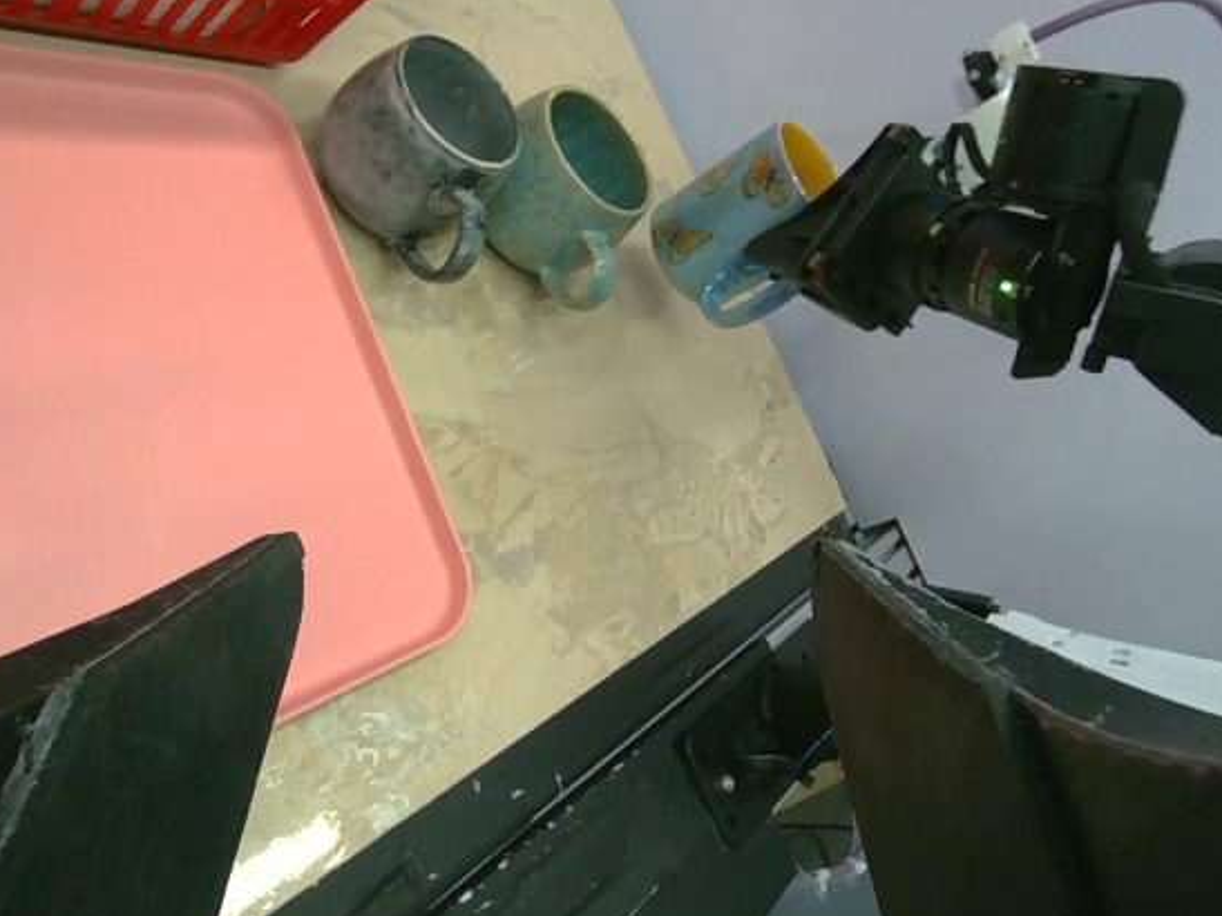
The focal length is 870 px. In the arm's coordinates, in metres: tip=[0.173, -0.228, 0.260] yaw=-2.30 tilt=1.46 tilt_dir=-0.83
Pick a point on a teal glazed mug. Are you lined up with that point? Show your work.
Teal glazed mug: at (575, 195)
Where the gripper would land if lowered vertically: (97, 772)
Gap right in the picture: about 0.142 m
Gap up in the picture: about 0.320 m
Picture right, in the arm's axes = (cos(yaw), sin(yaw)) = (cos(-2.30), sin(-2.30)) = (-0.666, -0.746)
Picture up, in the arm's axes = (-sin(yaw), cos(yaw)) = (0.746, -0.666)
Move = gap right * picture right + gap up * picture up = 0.142 * (-0.666, -0.746) + 0.320 * (0.746, -0.666) = (0.144, -0.319) m
Target = tip + move = (0.173, -0.228) + (0.144, -0.319) = (0.317, -0.547) m
Length of the move = sqrt(0.144^2 + (-0.319)^2) = 0.350 m
Lined up (within 0.02 m)? 0.350 >= 0.02, so no
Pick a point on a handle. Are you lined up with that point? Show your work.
Handle: at (555, 273)
Where the gripper would land if lowered vertically: (97, 772)
Gap right in the picture: about 0.166 m
Gap up in the picture: about 0.305 m
Picture right, in the arm's axes = (cos(yaw), sin(yaw)) = (cos(-2.30), sin(-2.30)) = (-0.666, -0.746)
Picture up, in the arm's axes = (-sin(yaw), cos(yaw)) = (0.746, -0.666)
Move = gap right * picture right + gap up * picture up = 0.166 * (-0.666, -0.746) + 0.305 * (0.746, -0.666) = (0.117, -0.327) m
Target = tip + move = (0.173, -0.228) + (0.117, -0.327) = (0.290, -0.555) m
Length of the move = sqrt(0.117^2 + (-0.327)^2) = 0.347 m
Lined up (within 0.02 m)? 0.347 >= 0.02, so no
